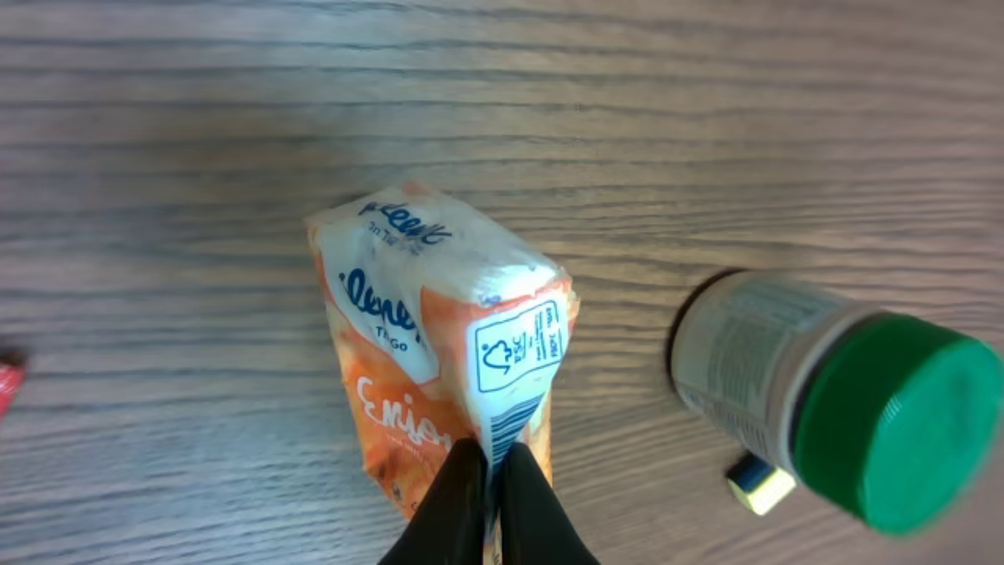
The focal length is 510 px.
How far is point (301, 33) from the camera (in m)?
0.13
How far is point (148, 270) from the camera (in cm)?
13.4
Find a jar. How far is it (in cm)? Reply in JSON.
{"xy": [852, 391], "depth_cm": 14.7}
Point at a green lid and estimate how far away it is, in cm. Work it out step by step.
Position in the image: (901, 405)
Edges: (855, 514), (940, 327)
Size in the image = sqrt((940 - 855)**2 + (514 - 327)**2) = 205 px
Physical size ~ 6.1 cm
Depth = focal length * physical size / size in the image = 510 * 6.1 / 205 = 15.2 cm
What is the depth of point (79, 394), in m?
0.14
